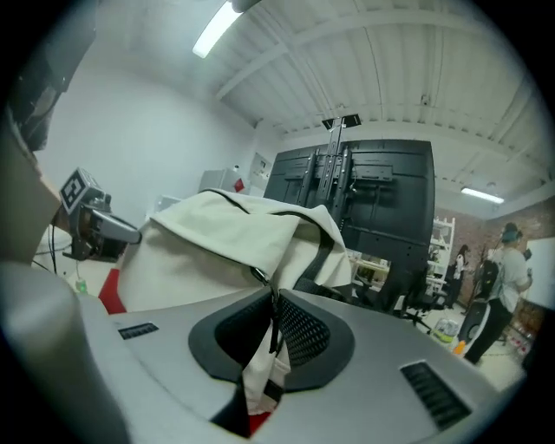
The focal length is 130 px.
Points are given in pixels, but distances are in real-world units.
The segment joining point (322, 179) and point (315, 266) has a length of 663 mm.
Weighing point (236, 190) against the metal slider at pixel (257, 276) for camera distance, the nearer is the metal slider at pixel (257, 276).
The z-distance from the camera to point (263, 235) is 153 mm.
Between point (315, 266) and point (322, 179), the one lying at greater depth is point (322, 179).
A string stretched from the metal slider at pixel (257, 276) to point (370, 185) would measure 713 mm.
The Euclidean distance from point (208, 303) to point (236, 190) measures 1784 mm.
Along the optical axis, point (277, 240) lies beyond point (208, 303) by 82 mm.
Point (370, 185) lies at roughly 577 mm from the camera.
